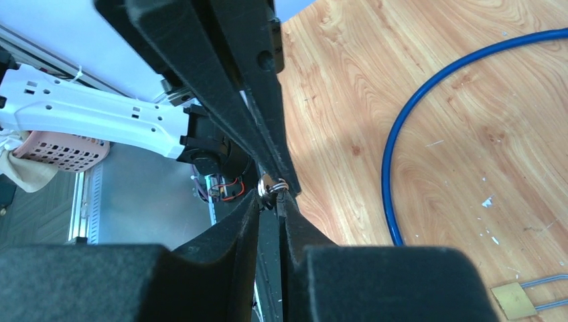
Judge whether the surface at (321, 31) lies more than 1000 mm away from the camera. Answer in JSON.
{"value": false}
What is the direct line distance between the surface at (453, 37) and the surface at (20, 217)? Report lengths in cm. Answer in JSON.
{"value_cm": 377.3}
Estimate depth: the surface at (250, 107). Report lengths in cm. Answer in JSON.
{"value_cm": 14.3}
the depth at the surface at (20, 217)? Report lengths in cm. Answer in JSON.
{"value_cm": 281.1}
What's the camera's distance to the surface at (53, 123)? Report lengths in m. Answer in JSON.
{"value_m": 0.332}
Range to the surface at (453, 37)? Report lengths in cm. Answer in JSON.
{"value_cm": 41.6}
